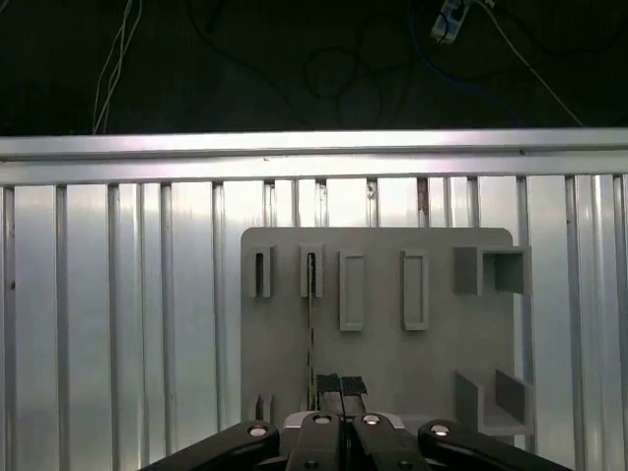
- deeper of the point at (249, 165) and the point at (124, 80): the point at (124, 80)
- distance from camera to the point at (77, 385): 290 mm
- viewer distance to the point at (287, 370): 289 mm
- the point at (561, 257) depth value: 307 mm
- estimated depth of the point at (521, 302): 305 mm
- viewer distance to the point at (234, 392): 294 mm
